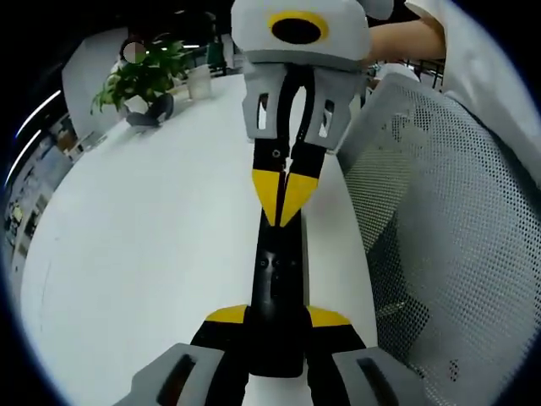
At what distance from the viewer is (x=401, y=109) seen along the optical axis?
0.151 meters

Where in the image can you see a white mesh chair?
(439, 237)

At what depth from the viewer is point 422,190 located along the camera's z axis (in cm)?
14.0

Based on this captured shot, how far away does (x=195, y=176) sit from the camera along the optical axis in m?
0.229

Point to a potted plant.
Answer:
(139, 80)

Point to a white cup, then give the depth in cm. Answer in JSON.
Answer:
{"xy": [199, 81], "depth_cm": 44.5}

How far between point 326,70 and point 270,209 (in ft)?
0.399

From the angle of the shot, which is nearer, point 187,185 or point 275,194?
point 275,194

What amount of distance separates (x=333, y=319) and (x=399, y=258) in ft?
0.409

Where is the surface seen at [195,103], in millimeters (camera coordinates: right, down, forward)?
(-305, -413, 500)

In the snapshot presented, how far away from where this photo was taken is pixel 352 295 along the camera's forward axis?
13.1 centimetres

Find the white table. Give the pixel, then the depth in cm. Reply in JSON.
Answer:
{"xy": [152, 255], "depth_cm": 15.4}

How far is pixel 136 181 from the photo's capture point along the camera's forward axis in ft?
0.767

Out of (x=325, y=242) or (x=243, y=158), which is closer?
(x=325, y=242)

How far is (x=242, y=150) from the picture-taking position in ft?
0.862

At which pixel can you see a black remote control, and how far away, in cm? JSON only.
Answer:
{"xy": [277, 271], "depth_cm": 13.0}

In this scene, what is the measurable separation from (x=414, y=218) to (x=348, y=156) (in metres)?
0.139

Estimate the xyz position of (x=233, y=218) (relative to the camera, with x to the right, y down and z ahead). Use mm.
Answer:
(-48, 1, 183)

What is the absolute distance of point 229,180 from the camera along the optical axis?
0.722 feet

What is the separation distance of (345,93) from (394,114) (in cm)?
12.5

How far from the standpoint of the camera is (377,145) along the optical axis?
0.198 metres

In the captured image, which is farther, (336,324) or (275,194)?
(275,194)
